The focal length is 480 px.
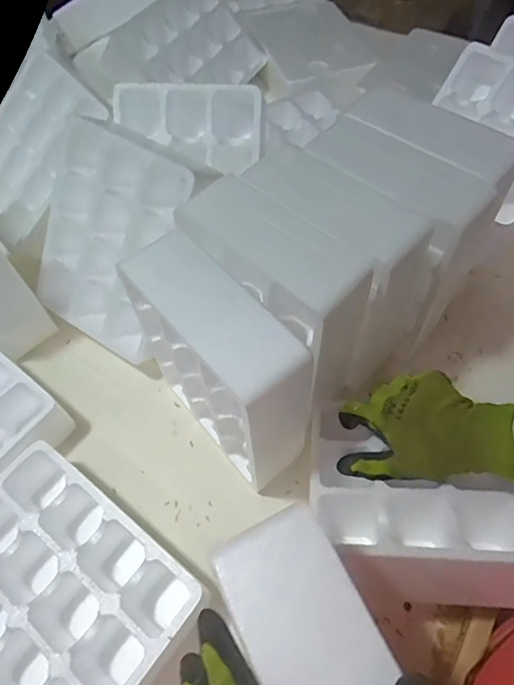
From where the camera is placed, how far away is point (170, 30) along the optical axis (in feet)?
2.604

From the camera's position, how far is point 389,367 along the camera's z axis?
60.4 centimetres

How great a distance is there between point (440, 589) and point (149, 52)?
81.4 centimetres

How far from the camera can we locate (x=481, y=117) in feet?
2.107

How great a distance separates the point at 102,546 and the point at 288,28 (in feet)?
2.987

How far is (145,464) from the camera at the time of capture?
1.871 ft

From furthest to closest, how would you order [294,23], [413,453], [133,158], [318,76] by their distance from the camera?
[294,23], [318,76], [133,158], [413,453]

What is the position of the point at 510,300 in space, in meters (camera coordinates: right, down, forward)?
(0.355, -0.060, 0.680)

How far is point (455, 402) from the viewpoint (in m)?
0.430

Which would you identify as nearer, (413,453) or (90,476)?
(413,453)

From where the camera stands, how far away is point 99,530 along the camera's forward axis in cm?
47.7

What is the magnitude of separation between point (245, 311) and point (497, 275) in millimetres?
468

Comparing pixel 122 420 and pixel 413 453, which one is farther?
pixel 122 420

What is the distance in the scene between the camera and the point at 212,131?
602mm

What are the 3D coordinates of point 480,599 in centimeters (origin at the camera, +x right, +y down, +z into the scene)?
(18.6, 21.5, 40.5)

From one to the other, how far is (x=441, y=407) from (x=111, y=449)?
377 millimetres

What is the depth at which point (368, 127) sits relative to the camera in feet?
1.609

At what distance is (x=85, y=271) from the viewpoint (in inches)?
23.54

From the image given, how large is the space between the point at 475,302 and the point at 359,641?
1.656 ft

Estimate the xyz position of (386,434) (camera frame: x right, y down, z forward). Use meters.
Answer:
(0.121, 0.086, 0.452)

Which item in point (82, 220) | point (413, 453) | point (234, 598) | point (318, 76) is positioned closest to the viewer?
point (234, 598)

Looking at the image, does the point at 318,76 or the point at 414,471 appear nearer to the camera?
the point at 414,471

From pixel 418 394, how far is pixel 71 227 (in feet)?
1.453
